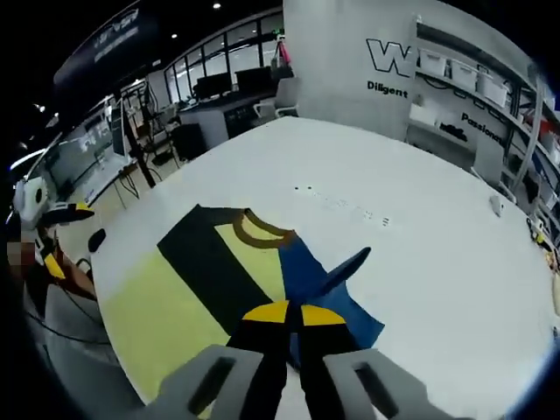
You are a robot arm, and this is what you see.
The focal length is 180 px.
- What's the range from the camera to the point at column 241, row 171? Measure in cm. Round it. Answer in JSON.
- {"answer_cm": 54}
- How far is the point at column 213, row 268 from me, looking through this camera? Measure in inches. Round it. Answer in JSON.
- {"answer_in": 12}
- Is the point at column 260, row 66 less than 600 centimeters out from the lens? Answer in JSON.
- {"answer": true}
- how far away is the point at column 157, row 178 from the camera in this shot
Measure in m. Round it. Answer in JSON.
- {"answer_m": 2.29}
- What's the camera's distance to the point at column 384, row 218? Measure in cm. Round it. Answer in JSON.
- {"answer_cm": 37}
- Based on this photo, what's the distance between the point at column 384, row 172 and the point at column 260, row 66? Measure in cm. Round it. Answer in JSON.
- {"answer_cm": 366}
